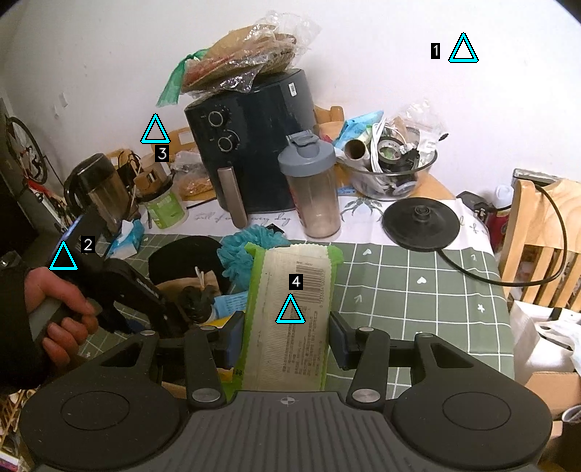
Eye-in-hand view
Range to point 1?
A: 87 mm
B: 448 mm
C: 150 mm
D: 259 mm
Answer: B
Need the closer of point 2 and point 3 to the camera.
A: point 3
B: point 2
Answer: B
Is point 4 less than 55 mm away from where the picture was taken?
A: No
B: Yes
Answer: A
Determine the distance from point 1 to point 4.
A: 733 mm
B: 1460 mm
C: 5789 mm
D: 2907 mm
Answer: A
